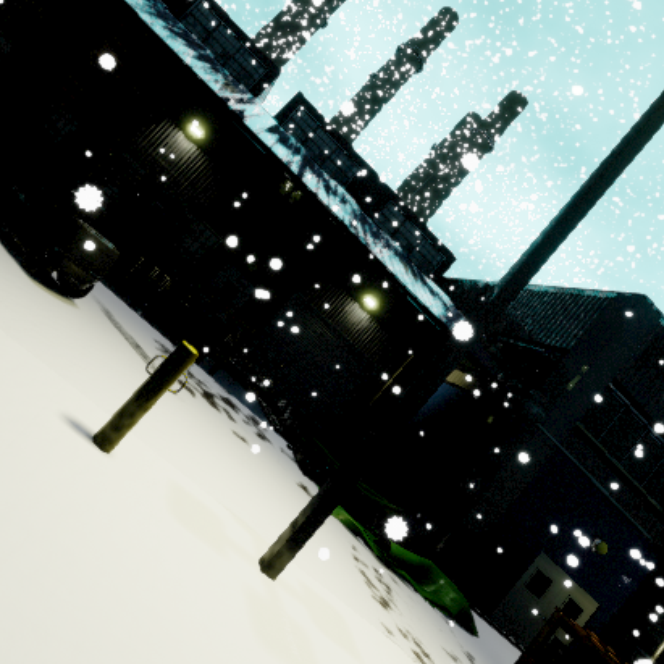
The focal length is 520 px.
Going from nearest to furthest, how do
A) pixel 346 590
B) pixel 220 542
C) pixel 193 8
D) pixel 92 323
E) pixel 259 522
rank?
pixel 220 542 → pixel 259 522 → pixel 346 590 → pixel 92 323 → pixel 193 8

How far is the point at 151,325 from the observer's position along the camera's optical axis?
522 inches

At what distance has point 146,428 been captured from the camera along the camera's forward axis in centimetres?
639

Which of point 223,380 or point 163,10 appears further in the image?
point 163,10

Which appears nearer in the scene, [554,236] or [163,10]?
[554,236]

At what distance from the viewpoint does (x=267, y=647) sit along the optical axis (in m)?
4.04

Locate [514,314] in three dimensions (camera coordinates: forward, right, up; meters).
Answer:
(20.51, 6.99, 0.78)

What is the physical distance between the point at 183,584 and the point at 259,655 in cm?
74

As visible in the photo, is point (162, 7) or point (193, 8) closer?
point (162, 7)

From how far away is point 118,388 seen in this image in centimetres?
685

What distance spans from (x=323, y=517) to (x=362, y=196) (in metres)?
20.3

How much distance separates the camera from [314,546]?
8020 mm

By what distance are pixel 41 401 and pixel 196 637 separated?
91.0 inches

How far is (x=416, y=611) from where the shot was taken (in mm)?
9840

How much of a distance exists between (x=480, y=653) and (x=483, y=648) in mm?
832

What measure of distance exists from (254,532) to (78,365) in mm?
2942

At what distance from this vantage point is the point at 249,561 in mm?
5135

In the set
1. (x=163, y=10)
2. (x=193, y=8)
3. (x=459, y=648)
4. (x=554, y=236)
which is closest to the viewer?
(x=554, y=236)

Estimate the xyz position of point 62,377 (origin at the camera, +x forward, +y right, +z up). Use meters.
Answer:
(5.62, -3.01, -0.49)

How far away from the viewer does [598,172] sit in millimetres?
5677

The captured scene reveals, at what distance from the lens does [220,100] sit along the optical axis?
12.9 metres

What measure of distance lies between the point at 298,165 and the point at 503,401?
31.8 ft

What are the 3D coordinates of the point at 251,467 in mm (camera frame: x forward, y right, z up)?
(9047, -1422, -2299)
